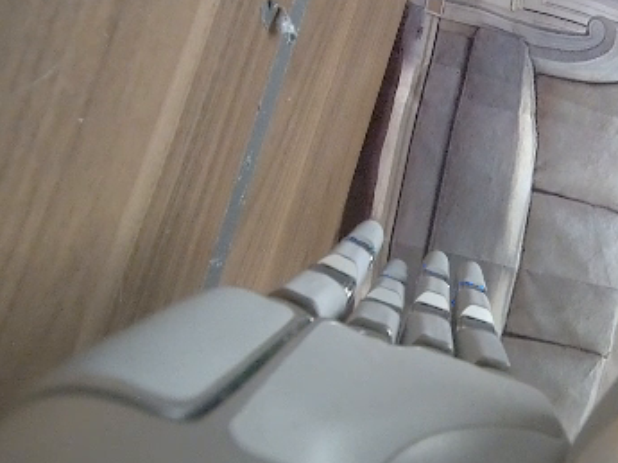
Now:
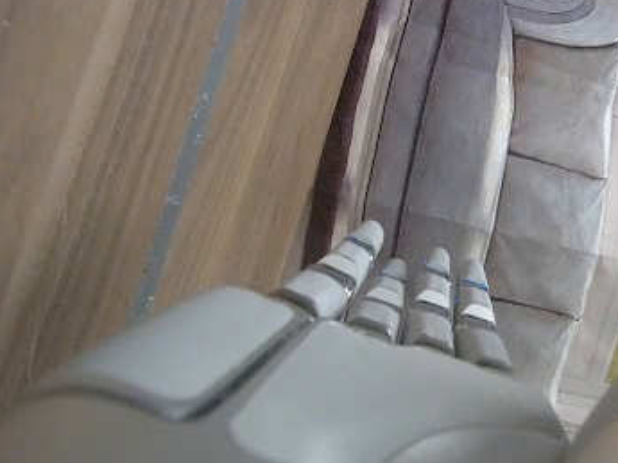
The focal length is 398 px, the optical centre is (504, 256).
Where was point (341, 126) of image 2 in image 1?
[367, 168]
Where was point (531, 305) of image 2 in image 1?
[558, 343]
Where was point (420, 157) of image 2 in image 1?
[445, 196]
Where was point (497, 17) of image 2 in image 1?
[518, 56]
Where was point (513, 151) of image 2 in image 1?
[537, 188]
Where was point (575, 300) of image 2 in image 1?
[603, 337]
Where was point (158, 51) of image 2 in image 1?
[210, 122]
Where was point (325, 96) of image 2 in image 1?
[353, 140]
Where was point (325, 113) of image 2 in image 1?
[352, 157]
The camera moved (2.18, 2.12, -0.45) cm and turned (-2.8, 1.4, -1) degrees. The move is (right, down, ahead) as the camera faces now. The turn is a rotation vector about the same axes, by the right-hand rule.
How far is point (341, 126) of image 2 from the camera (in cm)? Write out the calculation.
Match in image 1: (367, 168)
Lens distortion: small, but non-square pixels can throw off triangulation
Estimated depth ≈ 52.2 cm
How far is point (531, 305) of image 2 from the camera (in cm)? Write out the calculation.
Match in image 1: (558, 343)
Lens distortion: small, but non-square pixels can throw off triangulation
Estimated depth ≈ 56.7 cm
